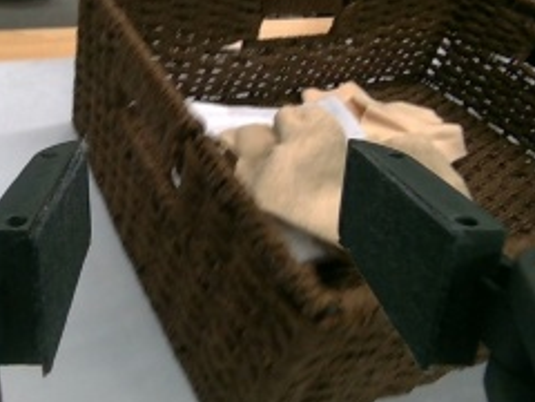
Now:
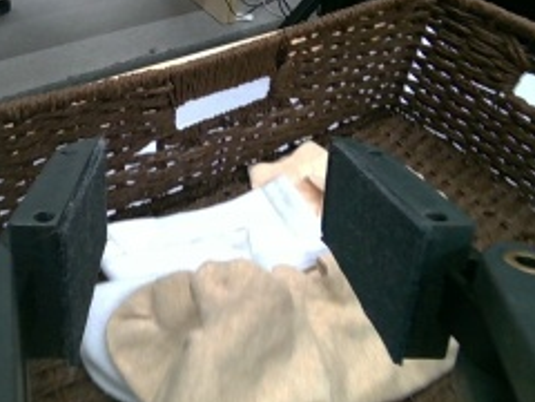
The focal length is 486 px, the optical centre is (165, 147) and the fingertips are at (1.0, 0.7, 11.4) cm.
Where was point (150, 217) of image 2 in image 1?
[224, 105]
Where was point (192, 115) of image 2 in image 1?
[272, 29]
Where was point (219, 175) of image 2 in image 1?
[277, 92]
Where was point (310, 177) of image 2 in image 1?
[355, 99]
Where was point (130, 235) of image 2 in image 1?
[209, 112]
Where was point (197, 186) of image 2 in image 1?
[259, 97]
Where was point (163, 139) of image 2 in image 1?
[248, 40]
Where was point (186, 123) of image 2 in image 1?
[266, 35]
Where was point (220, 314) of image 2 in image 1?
[299, 134]
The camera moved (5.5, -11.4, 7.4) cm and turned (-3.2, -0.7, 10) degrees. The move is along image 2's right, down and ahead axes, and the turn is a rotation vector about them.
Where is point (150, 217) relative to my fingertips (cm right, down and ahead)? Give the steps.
Same point in image 1: (224, 105)
Lens distortion: small
With the camera's turn undone = (224, 105) rotated by (3.2, 0.7, -10) degrees = (220, 67)
Parallax in y = 67 − 217 = -150 px
Pixels from centre = 67 − 147 = -80 px
Depth = (focal length × move down − pixels from centre × move ahead) ÷ parallax = (486 × (-11.4) − (-80) × 7.4) ÷ (-150) = (-5540.4 − (-592)) ÷ (-150) = -4948.4 ÷ (-150) = 33.0 cm
Right of the camera = (x − centre x) × depth ÷ focal length = (150 − 165) × 33.0 ÷ 486 = -1.0 cm
Down from the camera = (y − centre y) × depth ÷ focal length = (217 − 147) × 33.0 ÷ 486 = 4.8 cm
Offset = (right, down, depth) − fingertips = (-1.0, 4.8, 33.0) − (1.0, 0.7, 11.4) = (-2.0, 4.1, 21.6) cm
Between the fingers? no
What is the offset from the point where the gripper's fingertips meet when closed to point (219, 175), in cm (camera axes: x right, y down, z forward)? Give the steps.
Same point in image 1: (277, 92)
Lens distortion: small
With the camera's turn undone = (277, 92) rotated by (3.2, 0.7, -10) degrees = (271, 45)
Parallax in y = 45 − 175 = -130 px
Pixels from centre = 45 − 147 = -102 px
Depth = (focal length × move down − pixels from centre × move ahead) ÷ parallax = (486 × (-11.4) − (-102) × 7.4) ÷ (-130) = (-5540.4 − (-754.8)) ÷ (-130) = -4785.6 ÷ (-130) = 36.8 cm
Right of the camera = (x − centre x) × depth ÷ focal length = (219 − 165) × 36.8 ÷ 486 = 4.1 cm
Down from the camera = (y − centre y) × depth ÷ focal length = (175 − 147) × 36.8 ÷ 486 = 2.1 cm
Offset = (right, down, depth) − fingertips = (4.1, 2.1, 36.8) − (1.0, 0.7, 11.4) = (3.1, 1.4, 25.4) cm
Between the fingers? no
